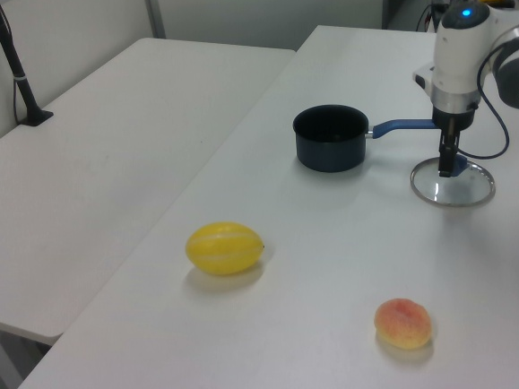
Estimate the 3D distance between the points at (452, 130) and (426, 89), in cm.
8.9
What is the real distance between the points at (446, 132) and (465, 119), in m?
0.04
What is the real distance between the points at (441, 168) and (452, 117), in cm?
10.5
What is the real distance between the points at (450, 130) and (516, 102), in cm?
17.6
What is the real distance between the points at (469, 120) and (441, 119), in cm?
4.9
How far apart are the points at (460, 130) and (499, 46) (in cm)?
18.5
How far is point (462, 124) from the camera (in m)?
0.99
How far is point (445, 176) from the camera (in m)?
1.07
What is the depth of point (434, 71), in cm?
94.2
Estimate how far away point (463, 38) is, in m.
0.84
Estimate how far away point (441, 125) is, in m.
1.00
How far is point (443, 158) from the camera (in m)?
1.01
